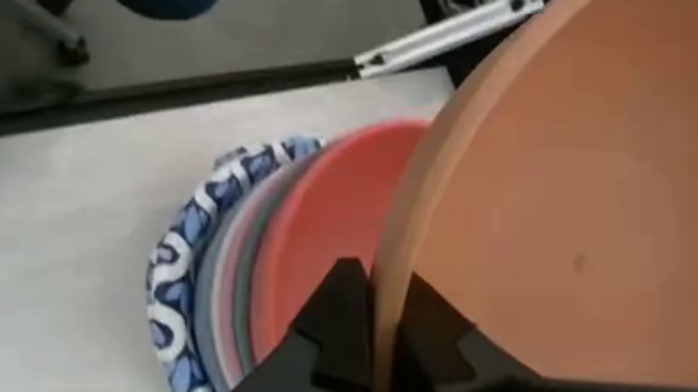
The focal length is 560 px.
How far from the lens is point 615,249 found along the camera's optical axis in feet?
0.45

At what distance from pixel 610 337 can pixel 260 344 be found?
0.12 m

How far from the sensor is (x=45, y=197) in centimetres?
28.8

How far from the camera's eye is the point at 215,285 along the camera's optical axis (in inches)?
9.75

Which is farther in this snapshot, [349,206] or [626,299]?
[349,206]

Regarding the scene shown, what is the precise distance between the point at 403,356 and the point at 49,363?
271mm

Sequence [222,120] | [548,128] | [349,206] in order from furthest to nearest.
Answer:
1. [222,120]
2. [349,206]
3. [548,128]

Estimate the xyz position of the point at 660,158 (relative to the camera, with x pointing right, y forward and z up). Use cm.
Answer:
(7.2, 13.5, 0.9)

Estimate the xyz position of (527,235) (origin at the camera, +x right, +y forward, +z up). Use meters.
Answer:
(0.039, 0.127, -0.009)

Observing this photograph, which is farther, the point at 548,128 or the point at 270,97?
the point at 270,97

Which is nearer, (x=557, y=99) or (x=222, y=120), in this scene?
(x=557, y=99)

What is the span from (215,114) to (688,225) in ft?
0.93

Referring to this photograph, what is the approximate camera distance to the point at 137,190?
1.051 feet

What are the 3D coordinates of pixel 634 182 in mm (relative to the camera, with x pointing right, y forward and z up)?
(66, 136, 3)

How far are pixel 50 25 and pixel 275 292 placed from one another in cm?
99.8

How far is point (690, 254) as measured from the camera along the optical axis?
5.68 inches

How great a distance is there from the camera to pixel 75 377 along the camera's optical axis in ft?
0.93

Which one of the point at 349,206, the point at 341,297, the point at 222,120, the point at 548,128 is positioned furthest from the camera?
the point at 222,120

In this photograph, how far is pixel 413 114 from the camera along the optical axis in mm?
477

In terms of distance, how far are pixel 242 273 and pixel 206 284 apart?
0.102 ft

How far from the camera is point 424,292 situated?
3.47 inches

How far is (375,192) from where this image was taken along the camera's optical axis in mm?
263

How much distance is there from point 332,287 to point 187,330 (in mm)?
191
